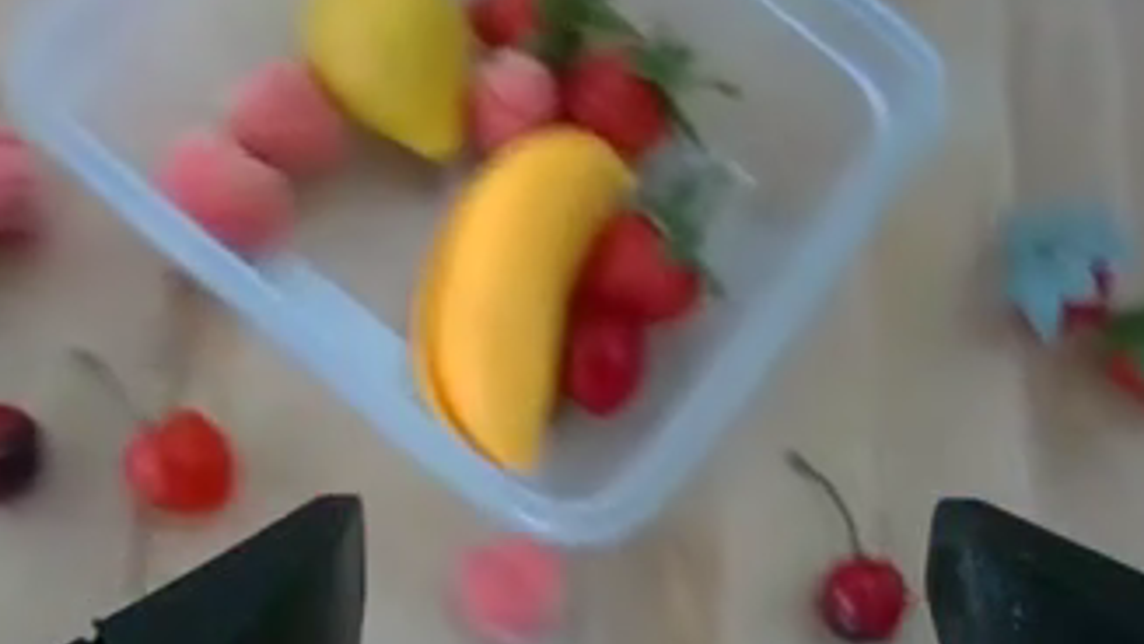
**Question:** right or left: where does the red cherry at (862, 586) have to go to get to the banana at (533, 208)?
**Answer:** left

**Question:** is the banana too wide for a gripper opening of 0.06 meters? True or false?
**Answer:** False

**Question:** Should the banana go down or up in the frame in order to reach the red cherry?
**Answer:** down

